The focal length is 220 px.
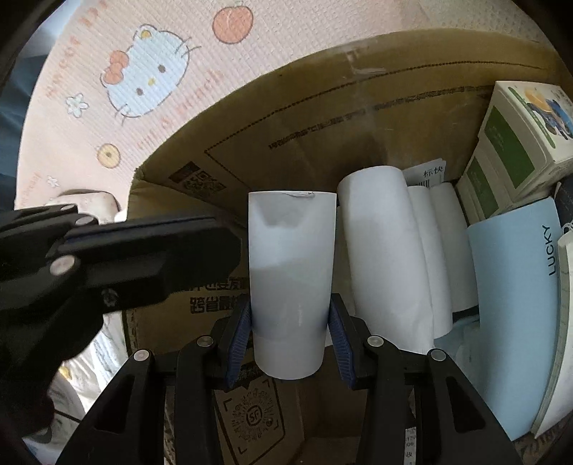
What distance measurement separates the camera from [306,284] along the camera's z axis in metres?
0.095

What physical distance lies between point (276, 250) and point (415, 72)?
102 mm

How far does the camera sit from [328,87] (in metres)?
0.073

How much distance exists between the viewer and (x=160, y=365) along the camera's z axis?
6.3 centimetres

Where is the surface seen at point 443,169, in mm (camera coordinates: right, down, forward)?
(120, -54, 129)

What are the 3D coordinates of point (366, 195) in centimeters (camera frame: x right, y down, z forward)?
(4.6, -2.5, 11.9)

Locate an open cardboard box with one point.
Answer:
[322, 117]

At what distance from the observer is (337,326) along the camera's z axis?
0.300 ft

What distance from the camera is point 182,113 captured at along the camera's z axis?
311 mm

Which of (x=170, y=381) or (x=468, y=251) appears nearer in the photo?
(x=170, y=381)

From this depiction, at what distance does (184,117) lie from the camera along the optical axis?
0.316m

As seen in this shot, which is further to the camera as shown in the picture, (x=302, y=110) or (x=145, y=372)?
(x=302, y=110)

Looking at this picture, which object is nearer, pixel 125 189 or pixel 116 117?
pixel 116 117

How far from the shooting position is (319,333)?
10.5 centimetres

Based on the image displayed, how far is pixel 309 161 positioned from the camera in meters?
0.118

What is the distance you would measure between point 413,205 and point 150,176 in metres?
0.173

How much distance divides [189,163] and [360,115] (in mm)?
89

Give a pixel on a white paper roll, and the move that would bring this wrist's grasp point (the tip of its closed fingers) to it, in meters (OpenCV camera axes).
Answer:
(292,258), offset (0.002, -0.029, -0.037)

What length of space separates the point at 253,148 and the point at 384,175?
7.5 centimetres
